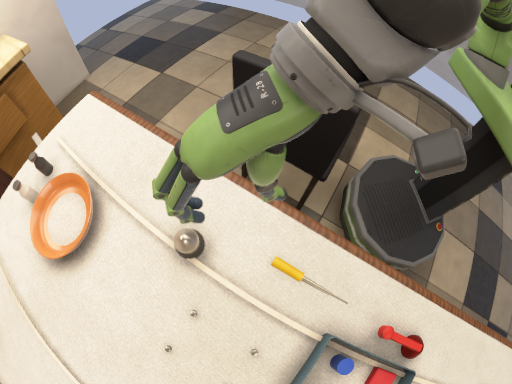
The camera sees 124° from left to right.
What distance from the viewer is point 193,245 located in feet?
1.23

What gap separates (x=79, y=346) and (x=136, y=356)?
13.6cm

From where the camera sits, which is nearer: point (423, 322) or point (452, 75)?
point (423, 322)

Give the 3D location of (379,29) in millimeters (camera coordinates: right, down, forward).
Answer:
(64, -84, 91)

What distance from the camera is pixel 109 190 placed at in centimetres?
44.1

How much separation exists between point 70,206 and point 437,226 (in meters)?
1.54

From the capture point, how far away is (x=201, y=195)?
45.5 centimetres

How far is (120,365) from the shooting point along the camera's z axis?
12.01 inches

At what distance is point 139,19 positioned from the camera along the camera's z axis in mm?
2301

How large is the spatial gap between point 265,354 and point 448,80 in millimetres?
3431

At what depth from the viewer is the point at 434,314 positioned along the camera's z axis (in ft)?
1.19

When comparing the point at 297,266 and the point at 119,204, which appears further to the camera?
the point at 119,204

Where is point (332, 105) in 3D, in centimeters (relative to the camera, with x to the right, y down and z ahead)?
(4.4, -5.0, 12.6)

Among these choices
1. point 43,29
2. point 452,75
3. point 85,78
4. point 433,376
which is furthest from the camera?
point 452,75

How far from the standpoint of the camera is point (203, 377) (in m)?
0.31

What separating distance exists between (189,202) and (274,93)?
6.25 inches

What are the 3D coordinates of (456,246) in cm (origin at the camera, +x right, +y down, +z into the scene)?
(143.3, 38.9, 123.8)

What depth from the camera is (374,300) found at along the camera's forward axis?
38.1cm

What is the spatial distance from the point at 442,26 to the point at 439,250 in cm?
169.2

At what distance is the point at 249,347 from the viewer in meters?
0.34

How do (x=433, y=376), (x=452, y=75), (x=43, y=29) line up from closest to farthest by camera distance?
(x=433, y=376) → (x=43, y=29) → (x=452, y=75)

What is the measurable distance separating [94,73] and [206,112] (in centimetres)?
256.5

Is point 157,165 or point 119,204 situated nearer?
point 119,204
